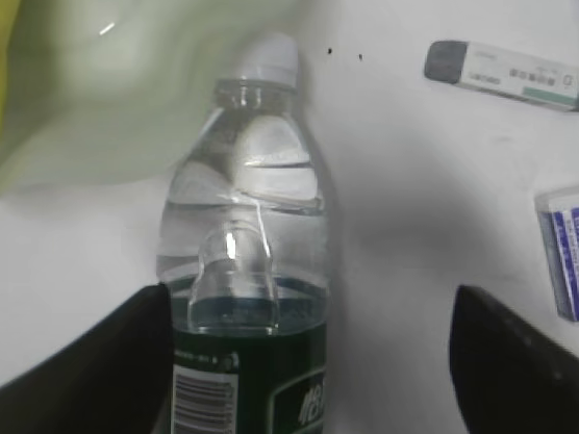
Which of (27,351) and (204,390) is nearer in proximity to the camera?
(204,390)

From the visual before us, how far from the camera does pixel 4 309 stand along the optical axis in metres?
0.212

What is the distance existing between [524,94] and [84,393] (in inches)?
7.20

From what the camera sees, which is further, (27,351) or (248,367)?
(27,351)

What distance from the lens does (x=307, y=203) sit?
0.550 feet

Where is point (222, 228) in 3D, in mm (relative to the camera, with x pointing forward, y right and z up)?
(159, -21, -3)

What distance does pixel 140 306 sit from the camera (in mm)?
106

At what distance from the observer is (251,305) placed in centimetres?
15.6

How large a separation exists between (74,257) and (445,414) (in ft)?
0.532

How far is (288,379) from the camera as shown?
0.158 metres

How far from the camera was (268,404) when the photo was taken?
0.156 metres

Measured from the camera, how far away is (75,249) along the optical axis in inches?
8.24

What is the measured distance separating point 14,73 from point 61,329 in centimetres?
10.4

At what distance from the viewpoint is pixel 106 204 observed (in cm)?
20.7

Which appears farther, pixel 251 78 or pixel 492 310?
pixel 251 78

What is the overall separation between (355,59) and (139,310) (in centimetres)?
13.8

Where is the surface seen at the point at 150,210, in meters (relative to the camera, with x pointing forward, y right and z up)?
(0.207, -0.056, 0.003)
